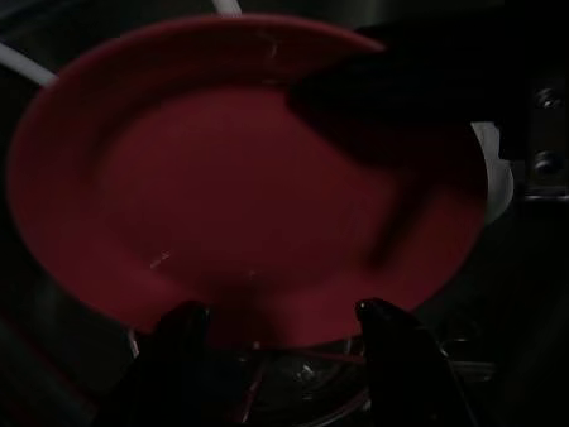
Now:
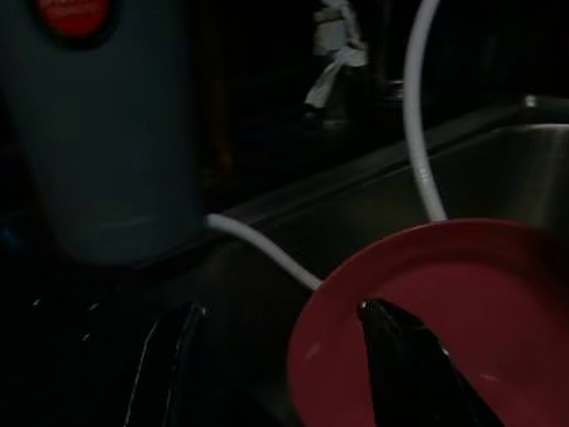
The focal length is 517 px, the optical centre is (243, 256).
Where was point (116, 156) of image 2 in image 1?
out of view
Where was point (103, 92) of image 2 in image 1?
out of view
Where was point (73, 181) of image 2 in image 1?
out of view
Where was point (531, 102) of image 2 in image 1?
out of view
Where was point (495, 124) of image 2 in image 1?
out of view
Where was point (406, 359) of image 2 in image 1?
on the gripper
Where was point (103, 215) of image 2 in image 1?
out of view
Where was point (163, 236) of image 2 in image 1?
out of view
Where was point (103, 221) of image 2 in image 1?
out of view
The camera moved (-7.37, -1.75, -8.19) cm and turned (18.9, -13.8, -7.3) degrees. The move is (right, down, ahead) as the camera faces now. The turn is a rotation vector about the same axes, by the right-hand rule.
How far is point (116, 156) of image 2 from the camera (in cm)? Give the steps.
In image 1: out of view, so can't triangulate
Depth: about 30.8 cm
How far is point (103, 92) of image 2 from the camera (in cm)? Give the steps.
In image 1: out of view, so can't triangulate
Depth: about 28.6 cm
